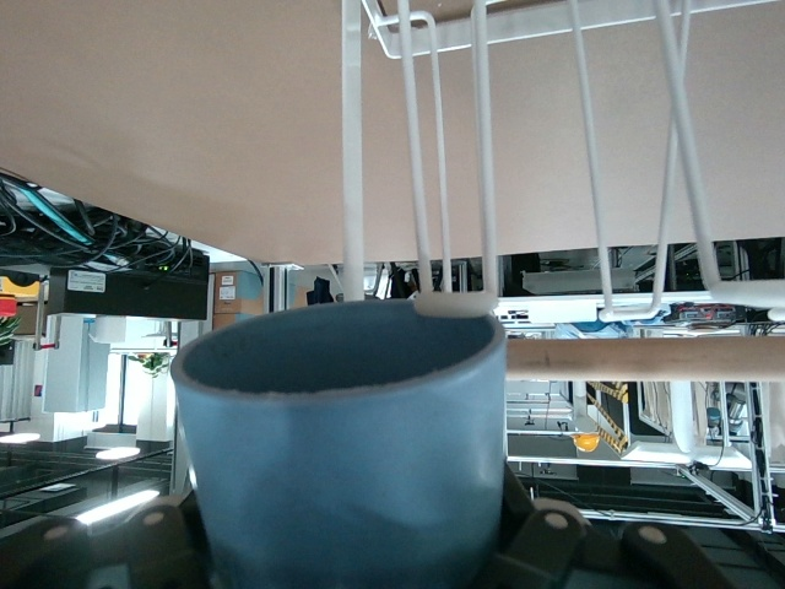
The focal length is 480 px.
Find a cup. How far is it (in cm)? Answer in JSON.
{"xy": [356, 455], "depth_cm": 7.7}
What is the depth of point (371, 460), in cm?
7.7
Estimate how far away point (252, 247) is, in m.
0.772
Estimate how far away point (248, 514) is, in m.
0.083
